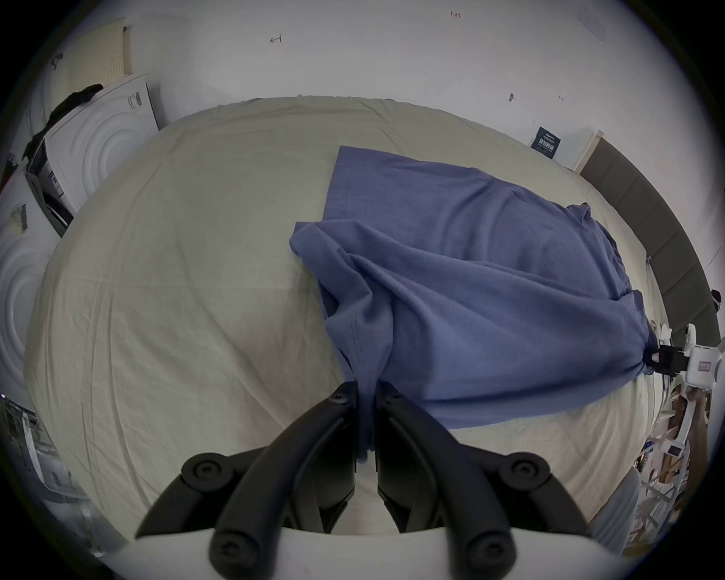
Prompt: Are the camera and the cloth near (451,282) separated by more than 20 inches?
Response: No

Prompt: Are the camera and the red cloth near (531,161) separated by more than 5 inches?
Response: Not in the image

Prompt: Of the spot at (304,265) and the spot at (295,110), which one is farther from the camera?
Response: The spot at (295,110)

